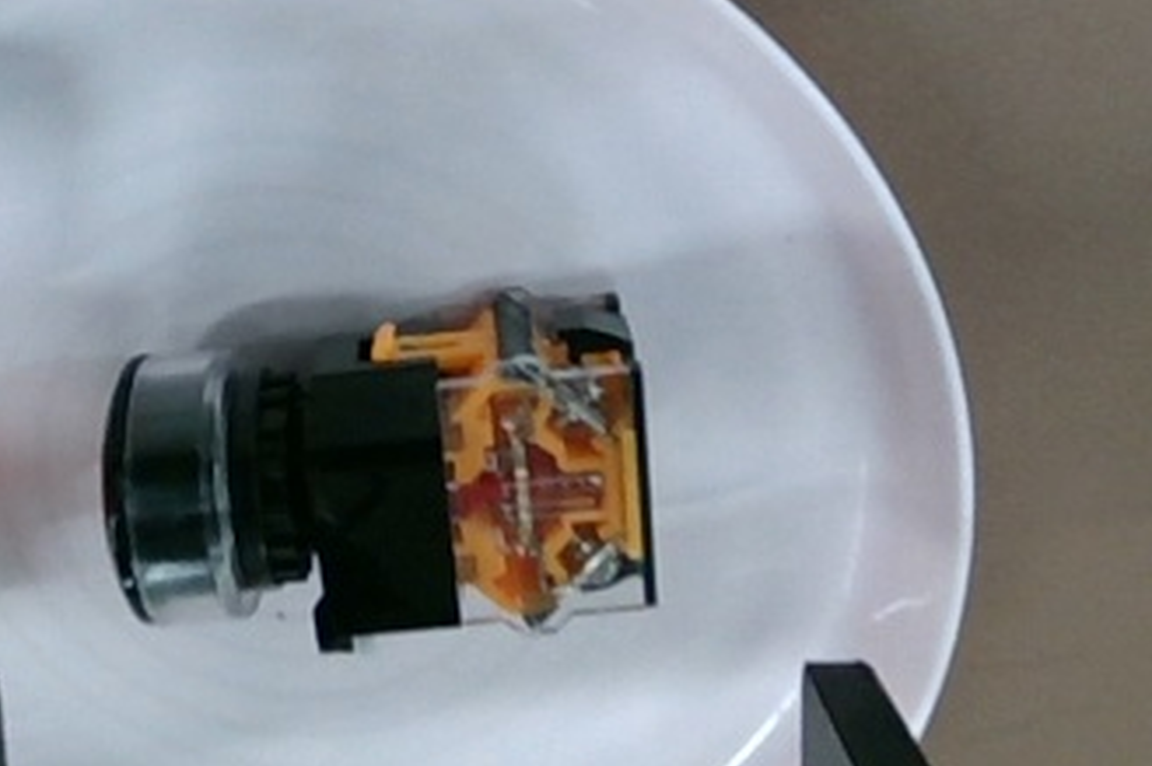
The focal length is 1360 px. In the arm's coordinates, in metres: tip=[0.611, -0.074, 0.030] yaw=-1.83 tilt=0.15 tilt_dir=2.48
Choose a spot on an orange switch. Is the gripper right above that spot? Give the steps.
Orange switch: at (386, 501)
Spot straight below the gripper: (408, 654)
Offset right in the image ~ -0.002 m
Offset up in the image ~ 0.020 m
Image right, in the arm's axes = (cos(yaw), sin(yaw)) = (cos(-1.83), sin(-1.83)) = (-0.256, -0.967)
Image up, in the arm's axes = (-sin(yaw), cos(yaw)) = (0.967, -0.256)
Move = offset right * image right + offset up * image up = -0.002 * (-0.256, -0.967) + 0.020 * (0.967, -0.256) = (0.020, -0.003) m
Goal = tip + move = (0.611, -0.074) + (0.020, -0.003) = (0.631, -0.077) m
Length of the move = sqrt(0.020**2 + (-0.003)**2) = 0.02022 m
Lined up (within 0.02 m)? 0.02022 >= 0.02, so no
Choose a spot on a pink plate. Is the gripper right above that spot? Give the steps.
Pink plate: at (765, 194)
Spot straight below the gripper: (408, 654)
Offset right in the image ~ 0.046 m
Offset up in the image ~ 0.054 m
Image right, in the arm's axes = (cos(yaw), sin(yaw)) = (cos(-1.83), sin(-1.83)) = (-0.256, -0.967)
Image up, in the arm's axes = (-sin(yaw), cos(yaw)) = (0.967, -0.256)
Move = offset right * image right + offset up * image up = 0.046 * (-0.256, -0.967) + 0.054 * (0.967, -0.256) = (0.040, -0.058) m
Goal = tip + move = (0.611, -0.074) + (0.040, -0.058) = (0.651, -0.132) m
Length of the move = sqrt(0.040**2 + (-0.058)**2) = 0.070 m
Lined up (within 0.02 m)? 0.070 >= 0.02, so no
